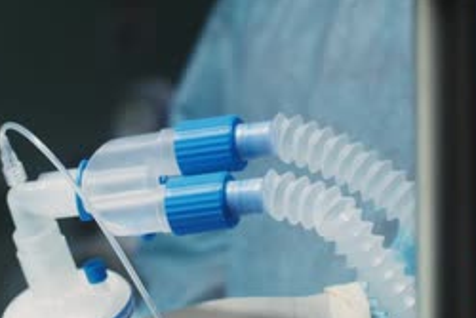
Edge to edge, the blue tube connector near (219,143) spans 25 mm.
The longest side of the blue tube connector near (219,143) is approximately 46 mm.
